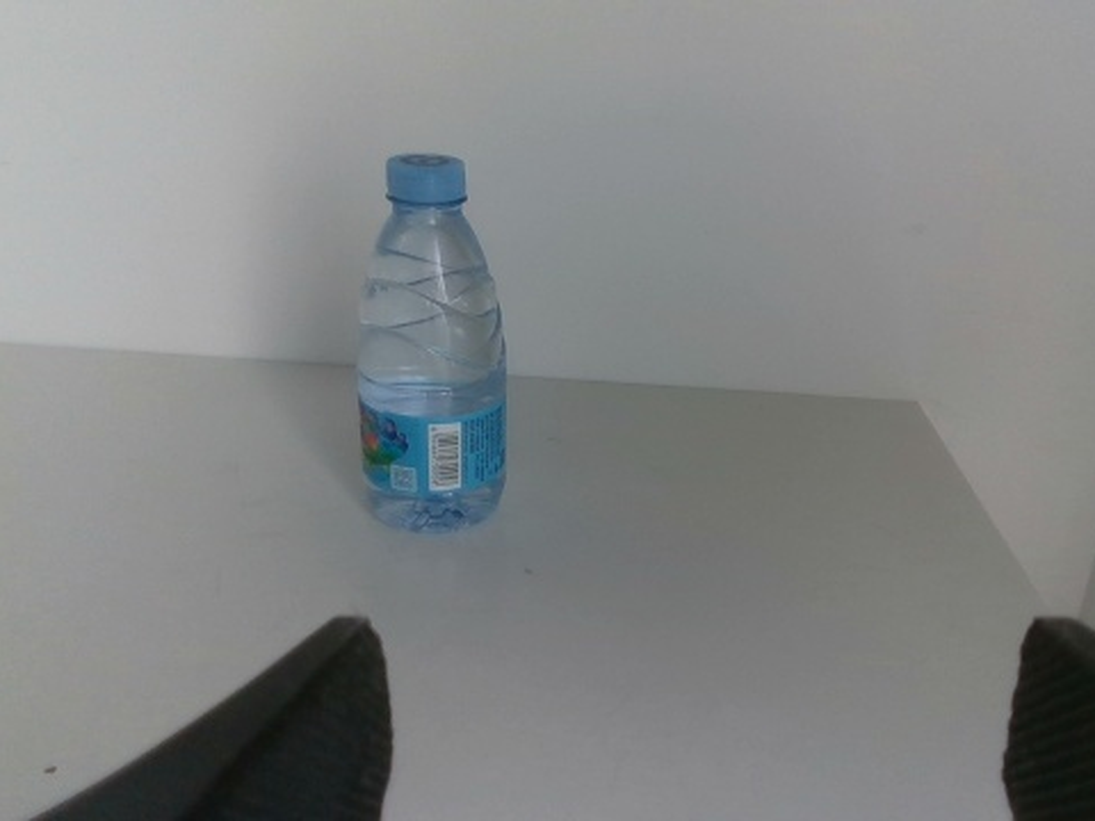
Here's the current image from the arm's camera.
**Sanity check: how long is the bottle really?**
approximately 17.1cm

**What does the bottle measure across?**
approximately 6.3cm

